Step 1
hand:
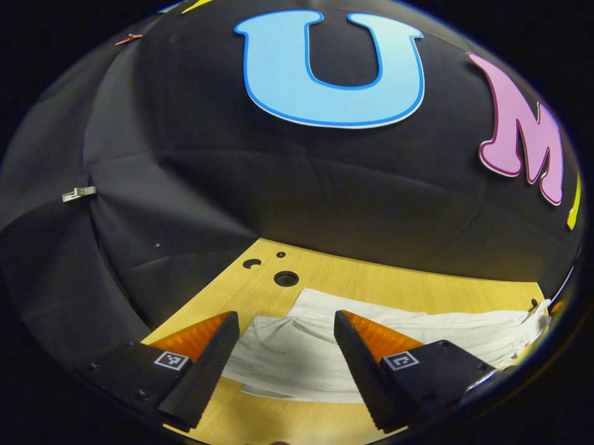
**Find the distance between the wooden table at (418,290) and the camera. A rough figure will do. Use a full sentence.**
The wooden table at (418,290) sits 37 centimetres from the camera.

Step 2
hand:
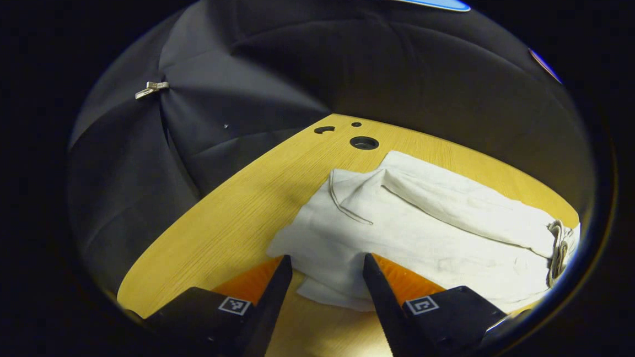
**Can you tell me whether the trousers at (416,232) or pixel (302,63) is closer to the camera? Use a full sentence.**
Of pixel (302,63) and the trousers at (416,232), the one nearer the lens is the trousers at (416,232).

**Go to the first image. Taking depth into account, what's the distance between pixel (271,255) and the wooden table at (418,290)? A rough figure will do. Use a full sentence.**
A straight line from pixel (271,255) to the wooden table at (418,290) would be 38 centimetres long.

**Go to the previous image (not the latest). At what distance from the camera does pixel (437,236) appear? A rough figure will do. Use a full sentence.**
Measured from the camera, pixel (437,236) is 34 centimetres away.

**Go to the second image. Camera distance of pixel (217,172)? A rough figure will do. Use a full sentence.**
The camera is separated from pixel (217,172) by 50 centimetres.

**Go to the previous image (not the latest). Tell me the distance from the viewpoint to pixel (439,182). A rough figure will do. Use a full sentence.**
The distance from the camera to pixel (439,182) comes out to 27 centimetres.

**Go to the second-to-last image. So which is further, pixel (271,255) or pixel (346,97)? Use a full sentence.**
From the camera's viewpoint, the farther of pixel (271,255) and pixel (346,97) is pixel (271,255).

